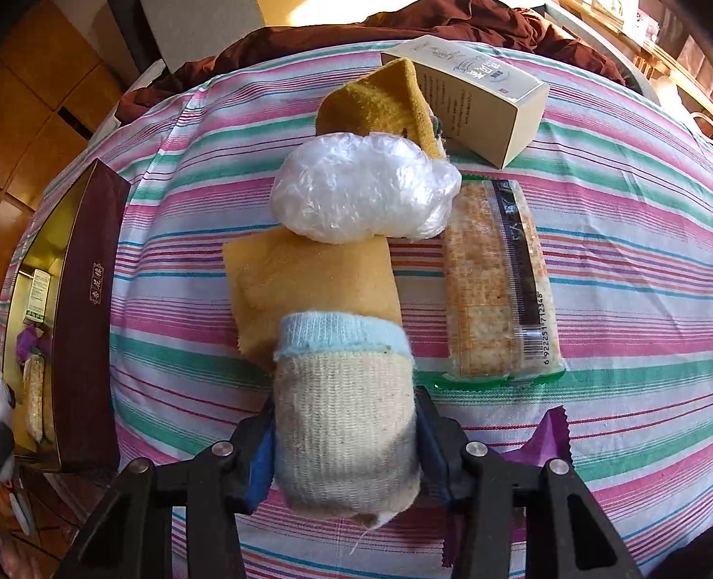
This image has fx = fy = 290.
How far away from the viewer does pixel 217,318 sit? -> Somewhere near 0.149 m.
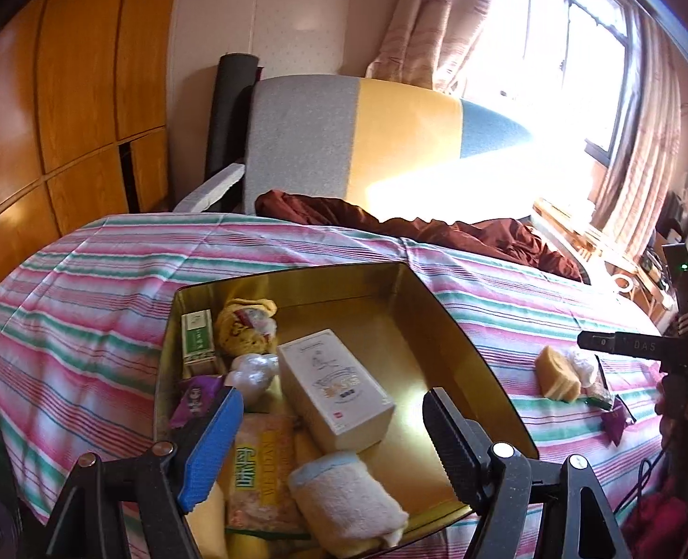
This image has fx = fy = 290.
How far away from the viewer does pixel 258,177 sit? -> Somewhere near 0.978 m.
